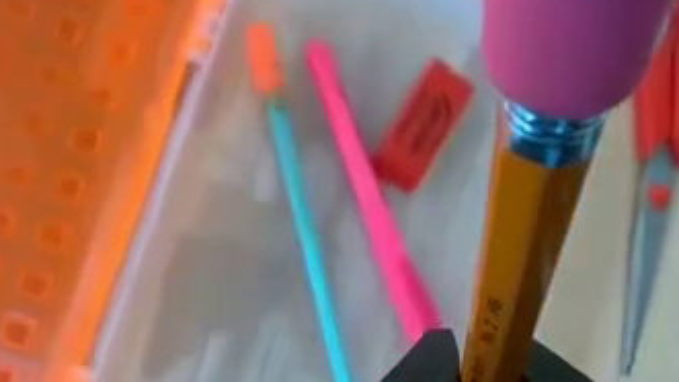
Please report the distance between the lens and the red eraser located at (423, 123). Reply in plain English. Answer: Maybe 258 mm.
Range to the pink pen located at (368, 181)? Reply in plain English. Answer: 254 mm.
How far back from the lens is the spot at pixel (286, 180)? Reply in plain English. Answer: Somewhere near 260 mm.
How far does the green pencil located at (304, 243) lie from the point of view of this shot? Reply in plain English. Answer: 259 mm.
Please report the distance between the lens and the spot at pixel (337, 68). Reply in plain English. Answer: The depth is 261 mm.
